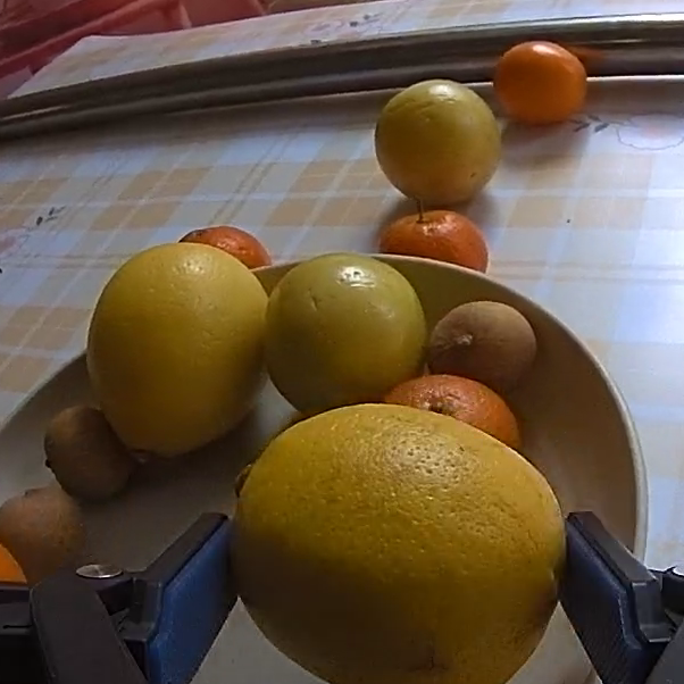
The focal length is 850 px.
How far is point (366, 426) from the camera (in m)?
0.13
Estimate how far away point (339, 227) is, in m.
0.33
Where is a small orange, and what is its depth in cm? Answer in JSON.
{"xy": [541, 80], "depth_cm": 33.2}
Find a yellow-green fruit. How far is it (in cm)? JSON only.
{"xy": [395, 541], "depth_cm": 11.6}
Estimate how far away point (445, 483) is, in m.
0.12
